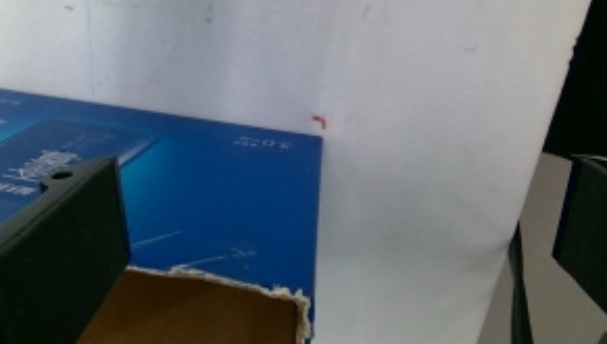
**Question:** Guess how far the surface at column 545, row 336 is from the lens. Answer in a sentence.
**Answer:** From where the picture was taken, the surface at column 545, row 336 is about 1.102 metres away.

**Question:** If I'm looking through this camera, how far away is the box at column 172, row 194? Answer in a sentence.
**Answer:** The camera sees the box at column 172, row 194 at a depth of 0.193 metres.

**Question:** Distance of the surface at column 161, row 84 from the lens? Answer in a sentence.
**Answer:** Measured from the camera, the surface at column 161, row 84 is 0.290 metres away.

